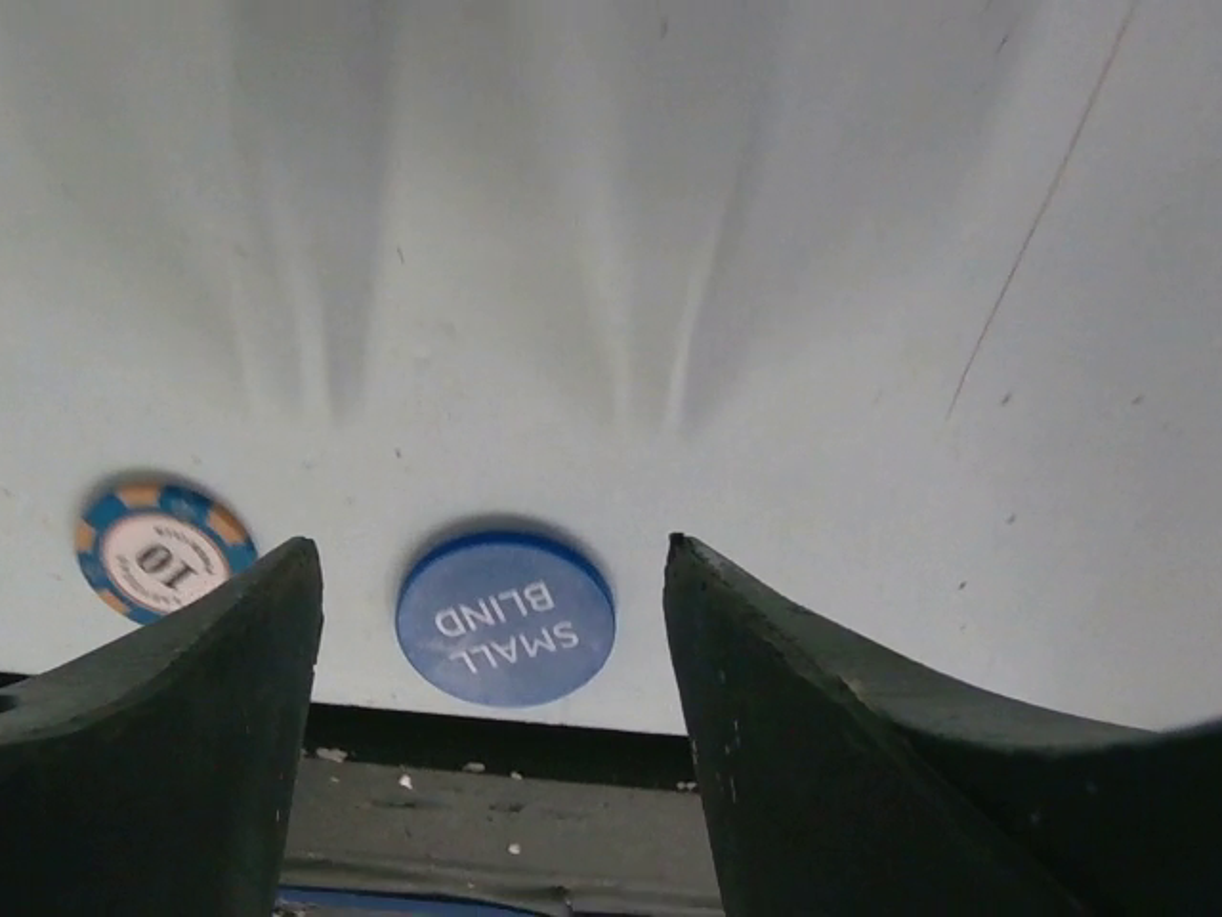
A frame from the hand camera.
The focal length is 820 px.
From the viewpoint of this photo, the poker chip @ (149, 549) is 17.7 cm away.
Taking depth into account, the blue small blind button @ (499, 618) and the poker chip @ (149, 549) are 7.7 cm apart.
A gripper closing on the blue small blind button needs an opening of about 4.8 cm.
